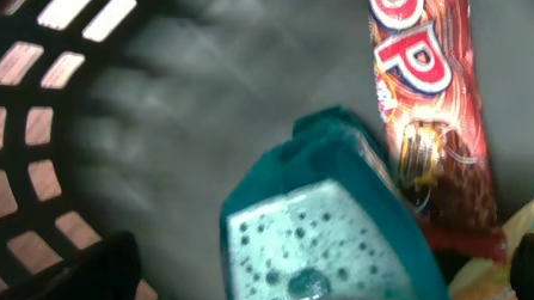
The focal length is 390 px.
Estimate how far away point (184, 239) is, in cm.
19.8
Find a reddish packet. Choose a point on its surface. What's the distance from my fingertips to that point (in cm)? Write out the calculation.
Where the fingertips would meet: at (319, 256), depth ≈ 9.5 cm
Reddish packet: at (430, 102), depth ≈ 17.2 cm
Forward = object depth - fingertip depth = 17.2 - 9.5 = 7.7 cm
Right of the fingertips ≈ 4.9 cm
Down from the fingertips ≈ -4.1 cm
Straight-line distance = √(forward² + right² + down²) = √(7.7² + 4.9² + (-4.1)²) = 10.0 cm
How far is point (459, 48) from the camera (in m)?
0.175
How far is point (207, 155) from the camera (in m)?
0.196
